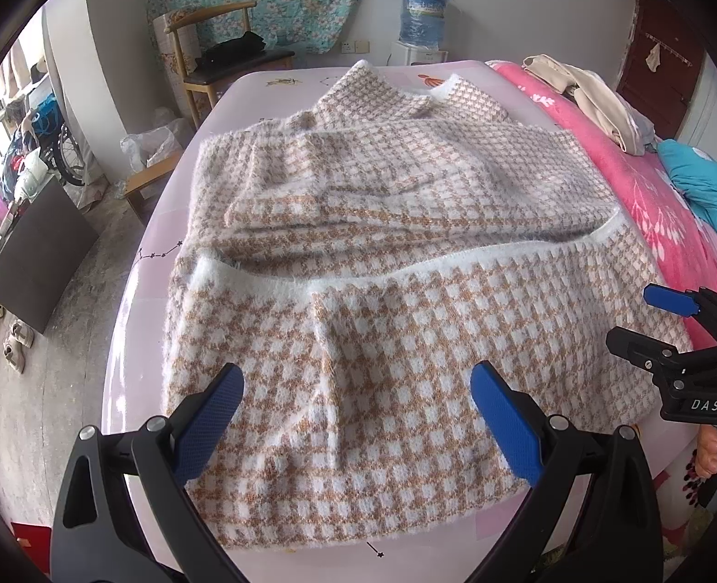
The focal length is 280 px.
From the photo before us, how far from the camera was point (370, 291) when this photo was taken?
15.5 cm

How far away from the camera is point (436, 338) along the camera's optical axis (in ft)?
0.484

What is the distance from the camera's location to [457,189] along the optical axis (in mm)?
192

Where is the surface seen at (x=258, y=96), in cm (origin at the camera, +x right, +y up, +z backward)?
(-17.0, 33.0, -37.4)

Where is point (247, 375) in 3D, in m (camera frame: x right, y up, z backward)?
(-0.062, -0.047, -0.144)

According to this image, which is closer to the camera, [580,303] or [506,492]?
[506,492]

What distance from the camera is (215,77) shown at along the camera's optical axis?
0.705 metres

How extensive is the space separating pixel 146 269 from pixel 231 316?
0.125 m

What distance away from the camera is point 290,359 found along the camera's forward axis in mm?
151

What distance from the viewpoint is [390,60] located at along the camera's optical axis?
1.325 metres

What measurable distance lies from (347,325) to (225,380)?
72mm

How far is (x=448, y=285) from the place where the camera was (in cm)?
15.9

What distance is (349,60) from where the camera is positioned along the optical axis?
1312 mm

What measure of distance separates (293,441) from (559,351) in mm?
160

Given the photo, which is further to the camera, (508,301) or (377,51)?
(377,51)

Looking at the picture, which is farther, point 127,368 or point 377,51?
point 377,51

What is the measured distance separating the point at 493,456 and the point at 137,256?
320 millimetres

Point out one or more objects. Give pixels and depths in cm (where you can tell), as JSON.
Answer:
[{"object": "teal cloth", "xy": [696, 188]}, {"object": "wooden chair", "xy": [226, 63], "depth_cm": 77.8}, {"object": "pale pink table", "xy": [139, 362], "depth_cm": 16.1}, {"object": "fuzzy tan-and-white houndstooth sweater", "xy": [401, 280], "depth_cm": 16.1}]
